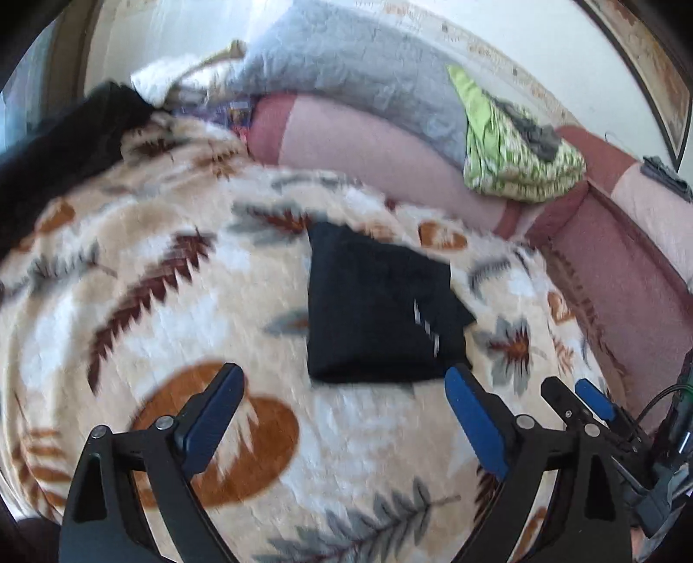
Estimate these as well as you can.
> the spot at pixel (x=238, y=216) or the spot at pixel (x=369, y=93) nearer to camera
The spot at pixel (x=238, y=216), by the look of it.
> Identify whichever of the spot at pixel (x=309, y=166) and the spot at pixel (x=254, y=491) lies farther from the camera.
It's the spot at pixel (x=309, y=166).
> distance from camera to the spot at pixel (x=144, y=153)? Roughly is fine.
Approximately 37 cm.
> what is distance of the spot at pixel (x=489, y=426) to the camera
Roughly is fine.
About 7 cm.
